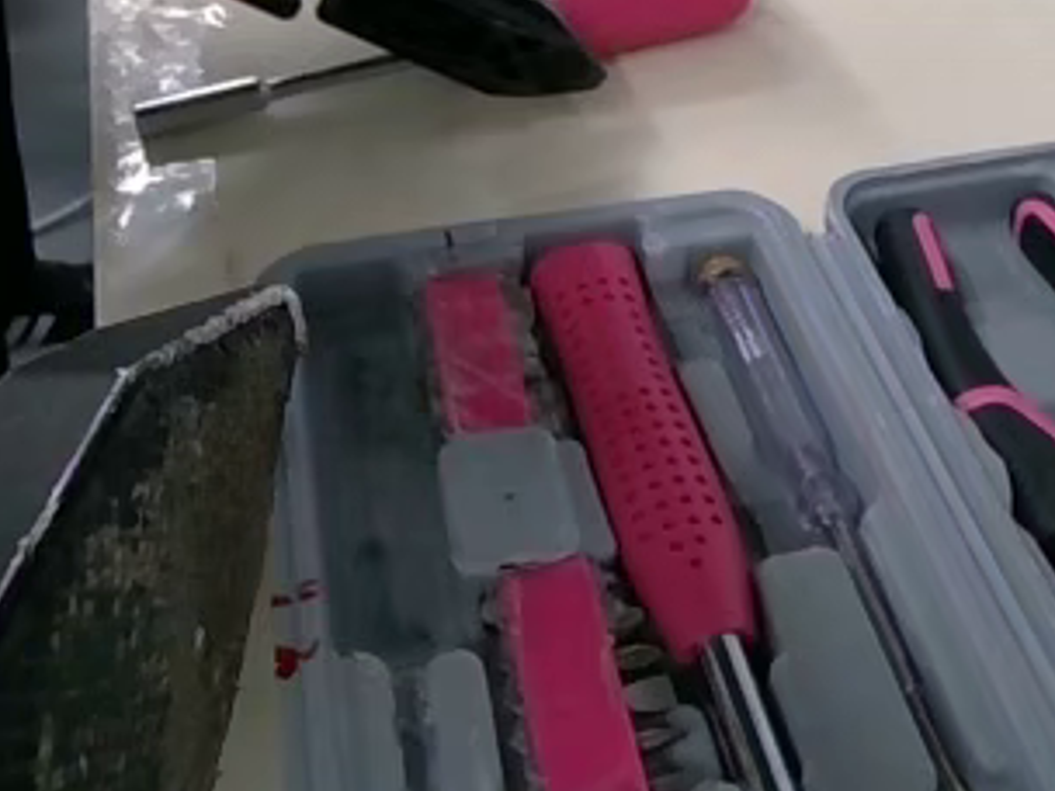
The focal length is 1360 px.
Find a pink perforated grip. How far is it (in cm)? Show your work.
Location: (685, 560)
Edges: (593, 465), (699, 430)
Size in pixels = √((699 − 593)² + (465 − 430)²) = 112 px
True size ≈ 2.1 cm
Distance = focal length × true size / size in pixels = 1360 × 2.1 / 112 = 25.5 cm
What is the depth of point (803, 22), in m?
0.407
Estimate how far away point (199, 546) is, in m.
0.079
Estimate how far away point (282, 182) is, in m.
0.340
